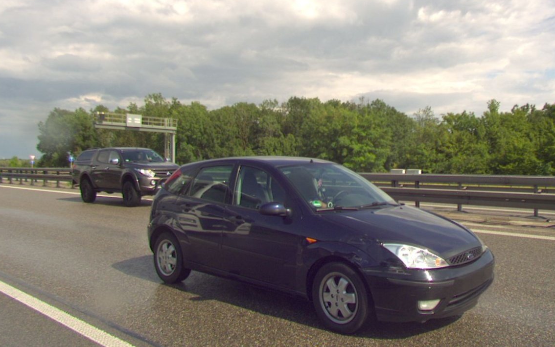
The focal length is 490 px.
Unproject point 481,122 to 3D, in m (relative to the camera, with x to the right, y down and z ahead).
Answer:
(24.07, -5.90, 55.56)

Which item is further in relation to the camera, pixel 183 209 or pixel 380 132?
pixel 380 132

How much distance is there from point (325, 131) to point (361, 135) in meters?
3.86

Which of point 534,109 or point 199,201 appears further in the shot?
point 534,109

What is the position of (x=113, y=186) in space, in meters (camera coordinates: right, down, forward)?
(-5.20, 0.39, 16.16)

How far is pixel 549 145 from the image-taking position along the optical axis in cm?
4480

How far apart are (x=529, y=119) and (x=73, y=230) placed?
186 ft

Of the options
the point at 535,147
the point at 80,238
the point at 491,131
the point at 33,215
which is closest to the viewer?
the point at 80,238

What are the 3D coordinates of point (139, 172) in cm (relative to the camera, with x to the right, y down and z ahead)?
(-427, -7, 1566)

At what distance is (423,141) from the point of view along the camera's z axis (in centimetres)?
5493

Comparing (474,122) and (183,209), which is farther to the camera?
(474,122)

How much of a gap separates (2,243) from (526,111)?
2402 inches

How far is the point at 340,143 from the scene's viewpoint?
5159cm

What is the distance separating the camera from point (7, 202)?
18977 mm

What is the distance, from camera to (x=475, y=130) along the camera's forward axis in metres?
58.9

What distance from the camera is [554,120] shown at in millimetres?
51936

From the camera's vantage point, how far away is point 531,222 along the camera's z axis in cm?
1065

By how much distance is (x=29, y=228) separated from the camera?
11396 millimetres

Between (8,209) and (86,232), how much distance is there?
7151mm

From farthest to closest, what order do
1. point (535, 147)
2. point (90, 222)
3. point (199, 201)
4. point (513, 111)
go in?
point (513, 111)
point (535, 147)
point (90, 222)
point (199, 201)

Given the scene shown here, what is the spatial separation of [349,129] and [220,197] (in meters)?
48.7

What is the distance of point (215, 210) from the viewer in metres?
5.18

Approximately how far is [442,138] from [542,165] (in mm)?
12459
